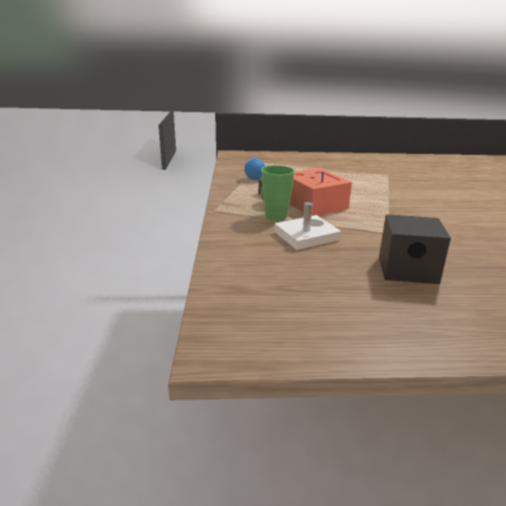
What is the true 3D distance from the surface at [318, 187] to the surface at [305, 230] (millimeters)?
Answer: 138 millimetres
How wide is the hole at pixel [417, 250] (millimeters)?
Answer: 29 millimetres
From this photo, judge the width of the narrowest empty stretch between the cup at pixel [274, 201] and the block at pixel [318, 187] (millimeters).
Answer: 33 millimetres
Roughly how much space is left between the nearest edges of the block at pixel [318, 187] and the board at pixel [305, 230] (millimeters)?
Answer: 33 millimetres
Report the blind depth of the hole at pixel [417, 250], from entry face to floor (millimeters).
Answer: 40 millimetres
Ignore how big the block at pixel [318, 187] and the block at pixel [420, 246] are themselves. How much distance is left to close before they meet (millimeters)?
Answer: 199 millimetres
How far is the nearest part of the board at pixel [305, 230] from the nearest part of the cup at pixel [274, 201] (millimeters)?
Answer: 42 millimetres
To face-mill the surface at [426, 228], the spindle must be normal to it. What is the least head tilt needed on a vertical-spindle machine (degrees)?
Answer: 0 deg
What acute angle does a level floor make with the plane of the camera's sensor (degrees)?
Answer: 62 deg
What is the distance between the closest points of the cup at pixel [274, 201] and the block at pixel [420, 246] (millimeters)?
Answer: 214 millimetres
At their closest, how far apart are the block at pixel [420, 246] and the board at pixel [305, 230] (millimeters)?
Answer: 87 millimetres
